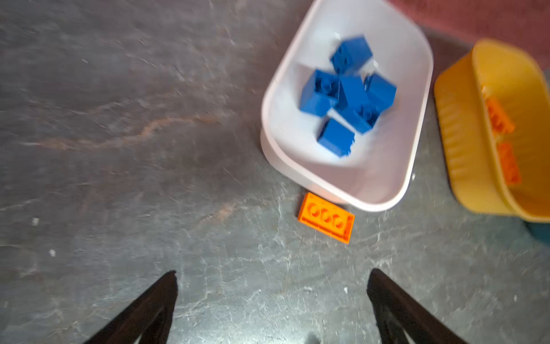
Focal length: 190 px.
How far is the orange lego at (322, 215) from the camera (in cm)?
23.1
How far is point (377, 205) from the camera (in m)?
0.179
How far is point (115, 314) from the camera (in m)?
0.167
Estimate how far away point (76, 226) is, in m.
0.172
